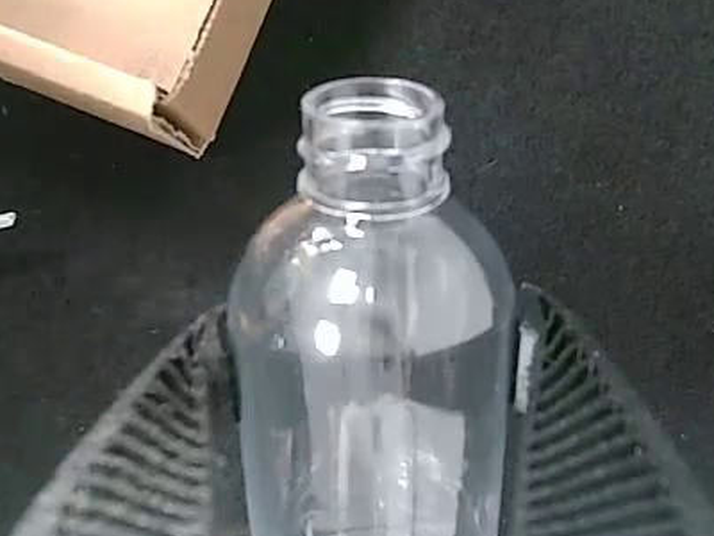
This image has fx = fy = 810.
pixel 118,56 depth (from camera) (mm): 203
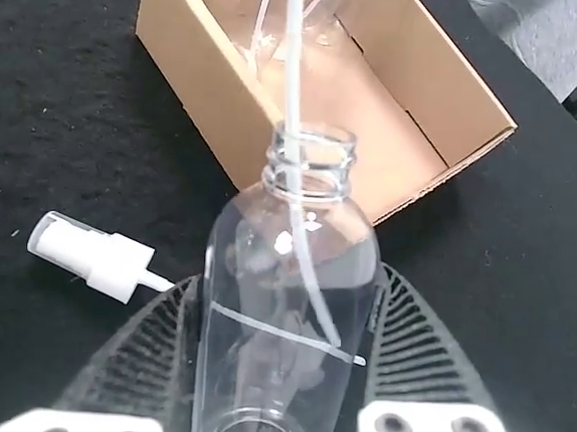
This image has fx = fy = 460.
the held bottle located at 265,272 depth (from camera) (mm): 114
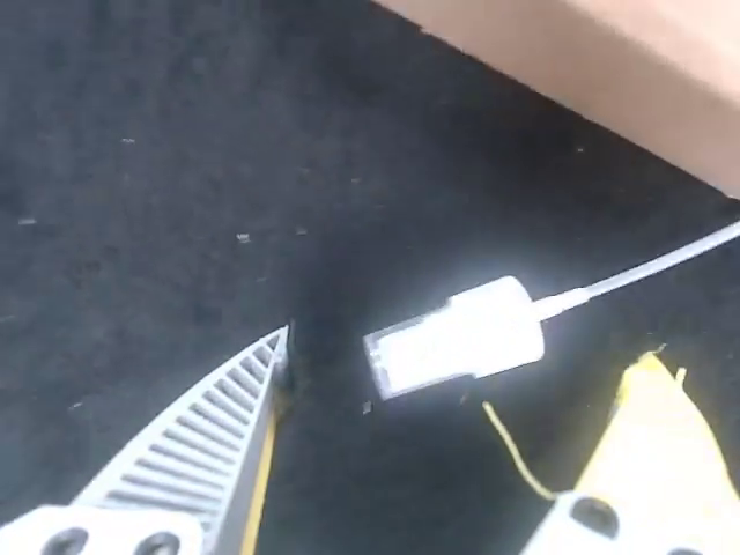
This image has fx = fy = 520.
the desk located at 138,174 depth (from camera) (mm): 127
